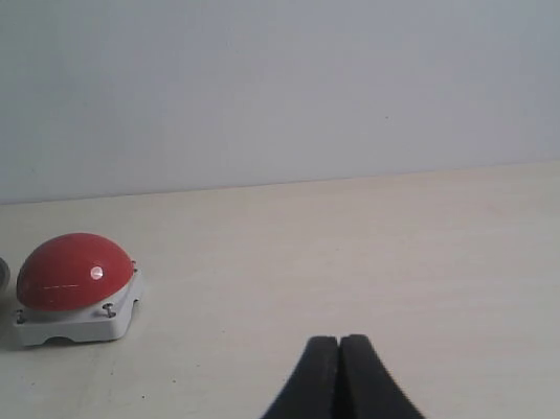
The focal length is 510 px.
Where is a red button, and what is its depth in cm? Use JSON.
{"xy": [75, 273], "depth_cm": 41.8}
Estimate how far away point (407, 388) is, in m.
0.368
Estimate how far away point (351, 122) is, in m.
0.649
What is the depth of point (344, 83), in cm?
62.3
